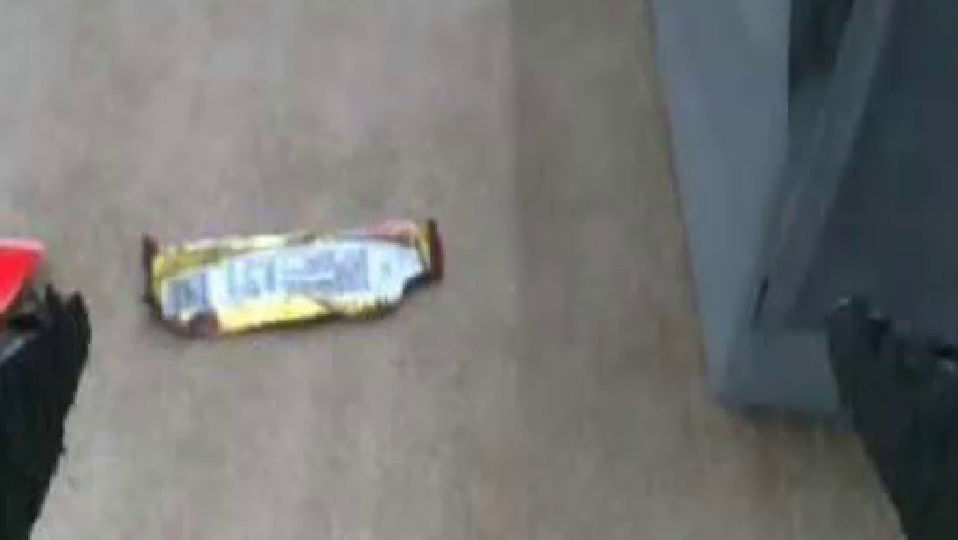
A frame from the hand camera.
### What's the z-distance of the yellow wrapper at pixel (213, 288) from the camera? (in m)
0.616

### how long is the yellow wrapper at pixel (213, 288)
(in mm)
204

